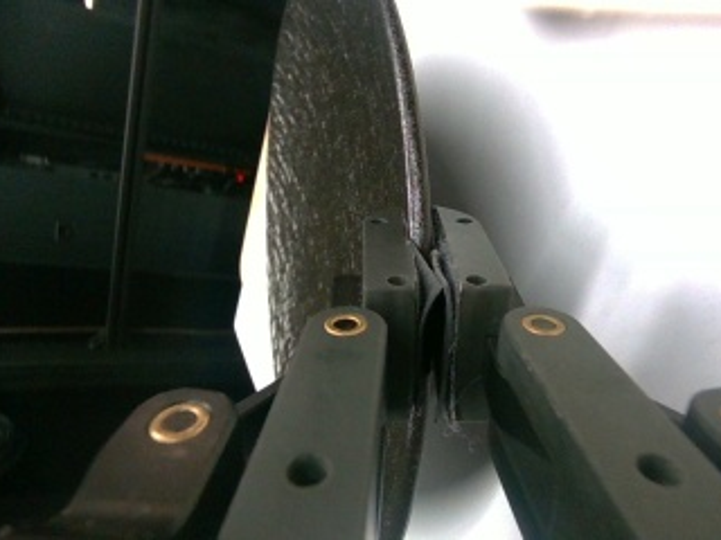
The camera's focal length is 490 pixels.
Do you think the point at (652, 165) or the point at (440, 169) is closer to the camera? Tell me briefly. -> The nearer one is the point at (652, 165).
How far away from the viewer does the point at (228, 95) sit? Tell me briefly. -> The point at (228, 95) sits about 164.9 cm away.
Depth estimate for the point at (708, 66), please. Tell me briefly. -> About 10.3 cm.
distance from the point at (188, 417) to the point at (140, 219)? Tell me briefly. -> Just about 173.1 cm.
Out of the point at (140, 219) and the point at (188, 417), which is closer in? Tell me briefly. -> The point at (188, 417) is closer to the camera.
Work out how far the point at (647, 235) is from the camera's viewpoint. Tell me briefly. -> I'd estimate 11.2 cm.
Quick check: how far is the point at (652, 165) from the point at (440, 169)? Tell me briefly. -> ~8.7 cm
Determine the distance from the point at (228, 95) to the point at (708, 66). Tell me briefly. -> Straight line: 171.5 cm.
